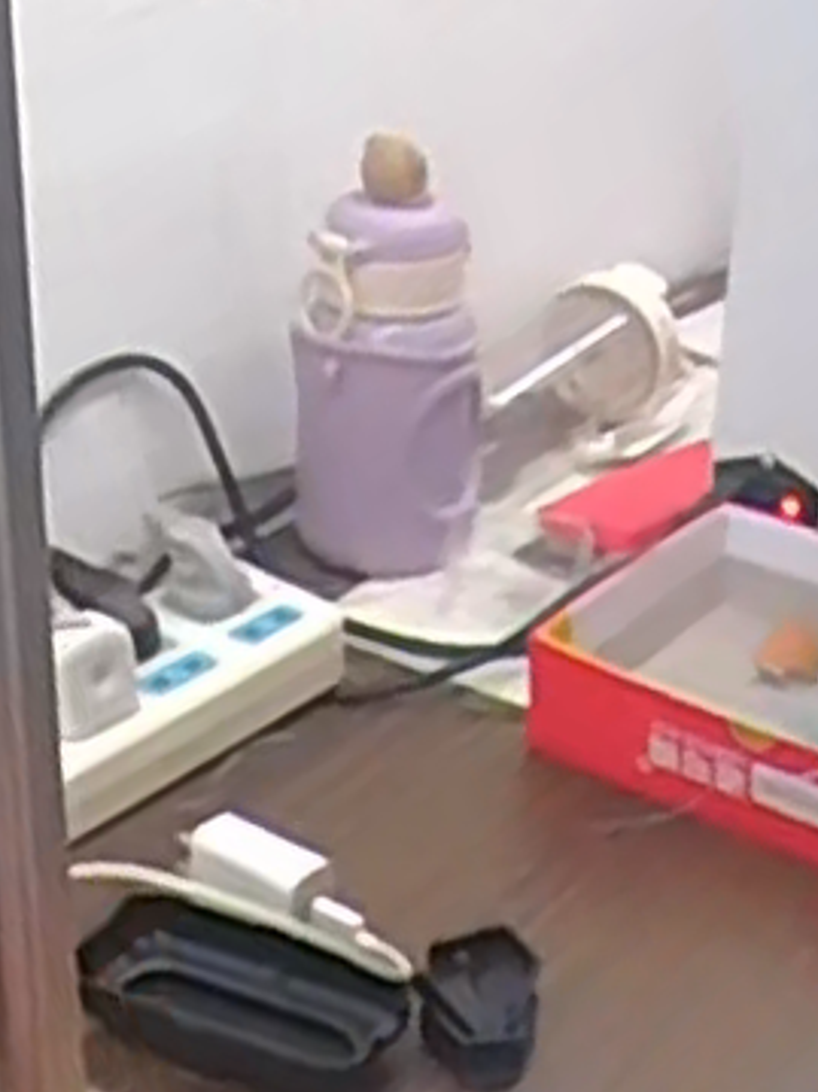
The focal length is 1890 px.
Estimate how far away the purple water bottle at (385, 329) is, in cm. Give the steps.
Edges: (382, 132), (391, 577)
Real span ~ 21.1 cm
Apparent span = sqrt((391 - 382)**2 + (577 - 132)**2) = 445 px
Depth = focal length * real span / apparent span = 1890 * 21.1 / 445 = 89.6 cm
